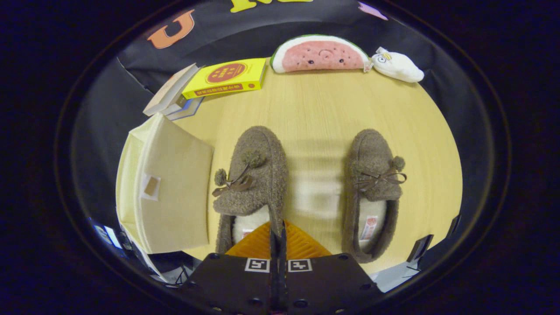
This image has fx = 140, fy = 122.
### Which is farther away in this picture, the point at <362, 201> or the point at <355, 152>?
the point at <355, 152>

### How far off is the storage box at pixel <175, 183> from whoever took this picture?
18.3cm

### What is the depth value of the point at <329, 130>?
27.5cm

